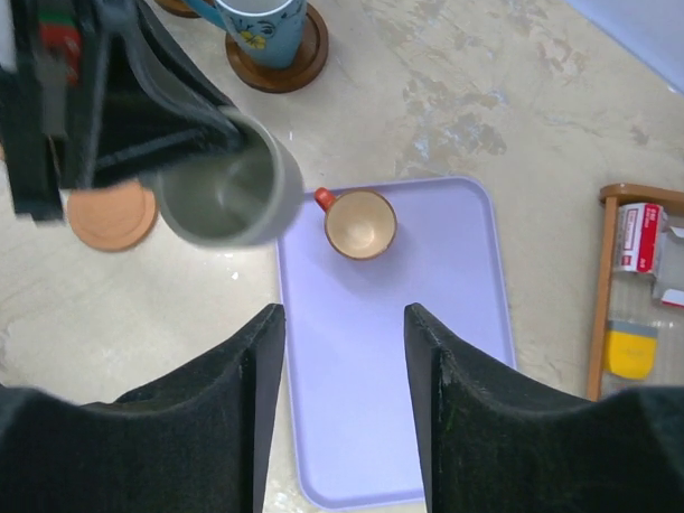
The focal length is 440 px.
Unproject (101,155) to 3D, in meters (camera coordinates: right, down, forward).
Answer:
(-0.096, -0.040, 0.176)

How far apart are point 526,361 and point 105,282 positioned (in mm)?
431

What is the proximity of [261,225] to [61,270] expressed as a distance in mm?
347

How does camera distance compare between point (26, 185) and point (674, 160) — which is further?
point (674, 160)

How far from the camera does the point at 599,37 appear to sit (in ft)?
1.590

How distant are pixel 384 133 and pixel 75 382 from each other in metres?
0.400

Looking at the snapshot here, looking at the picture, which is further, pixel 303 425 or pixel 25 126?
pixel 303 425

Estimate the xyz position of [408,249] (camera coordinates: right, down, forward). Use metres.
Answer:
(0.067, -0.007, 0.448)

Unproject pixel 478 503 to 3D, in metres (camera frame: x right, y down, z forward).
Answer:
(0.022, 0.041, 0.071)

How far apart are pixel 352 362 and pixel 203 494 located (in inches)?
14.59

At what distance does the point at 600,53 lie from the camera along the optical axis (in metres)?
0.482

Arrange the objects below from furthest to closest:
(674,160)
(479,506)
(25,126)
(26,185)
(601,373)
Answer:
(674,160), (601,373), (26,185), (25,126), (479,506)

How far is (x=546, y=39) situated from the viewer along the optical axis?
48.4 cm

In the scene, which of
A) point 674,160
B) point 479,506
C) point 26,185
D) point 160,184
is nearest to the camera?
point 479,506

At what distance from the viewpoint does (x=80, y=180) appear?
17.0 centimetres

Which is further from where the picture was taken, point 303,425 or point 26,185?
point 303,425

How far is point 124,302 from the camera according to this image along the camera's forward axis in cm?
44.0

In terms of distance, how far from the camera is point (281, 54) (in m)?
0.431

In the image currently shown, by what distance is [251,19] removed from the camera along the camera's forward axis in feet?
1.200

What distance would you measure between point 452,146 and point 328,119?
0.135m

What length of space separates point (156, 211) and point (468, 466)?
1.444 feet

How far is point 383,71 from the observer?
1.565 feet

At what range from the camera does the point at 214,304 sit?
0.441 metres
